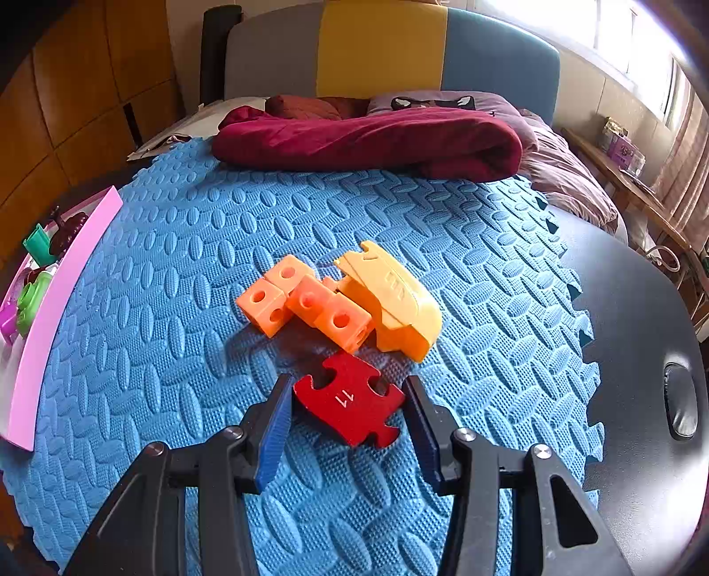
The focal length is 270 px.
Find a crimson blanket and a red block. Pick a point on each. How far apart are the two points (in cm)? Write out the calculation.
Crimson blanket: at (439, 142), depth ≈ 19.4 cm
Red block: at (348, 405), depth ≈ 10.7 cm
Gap in the image plane ≈ 19.9 cm
Depth gap = 19.4 - 10.7 = 8.7 cm
Distance = sqrt(gap in the image plane^2 + depth gap^2) = sqrt(19.9^2 + 8.7^2) = 21.7 cm
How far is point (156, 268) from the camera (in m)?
0.170
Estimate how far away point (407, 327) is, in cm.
11.7
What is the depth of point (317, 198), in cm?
21.2
